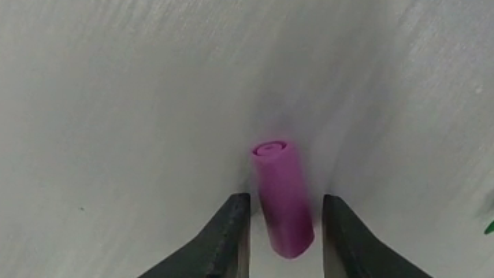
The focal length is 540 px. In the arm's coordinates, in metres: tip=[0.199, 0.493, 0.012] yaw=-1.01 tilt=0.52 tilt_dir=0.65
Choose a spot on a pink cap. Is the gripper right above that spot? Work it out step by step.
Pink cap: at (283, 197)
Spot straight below the gripper: (285, 208)
Gap right in the image: about 0.000 m
Gap up in the image: about 0.006 m
Image right, in the arm's axes = (cos(yaw), sin(yaw)) = (cos(-1.01), sin(-1.01)) = (0.532, -0.847)
Image up, in the arm's axes = (-sin(yaw), cos(yaw)) = (0.847, 0.532)
Move = gap right * image right + gap up * image up = 0.000 * (0.532, -0.847) + 0.006 * (0.847, 0.532) = (0.005, 0.003) m
Goal = tip + move = (0.199, 0.493) + (0.005, 0.003) = (0.204, 0.496) m
Distance to move = sqrt(0.005^2 + 0.003^2) = 0.006 m
Lined up (within 0.02 m)? 0.006 < 0.02, so yes
